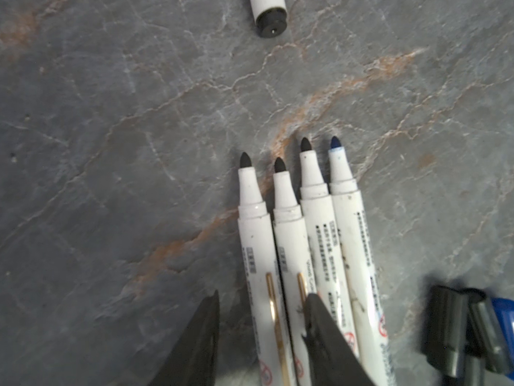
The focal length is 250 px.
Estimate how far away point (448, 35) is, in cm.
13.5
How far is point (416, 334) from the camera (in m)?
0.12
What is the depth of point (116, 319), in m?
0.10
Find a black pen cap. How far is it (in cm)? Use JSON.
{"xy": [490, 345], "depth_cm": 11.7}
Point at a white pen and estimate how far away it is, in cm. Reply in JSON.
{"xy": [369, 316], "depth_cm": 10.4}
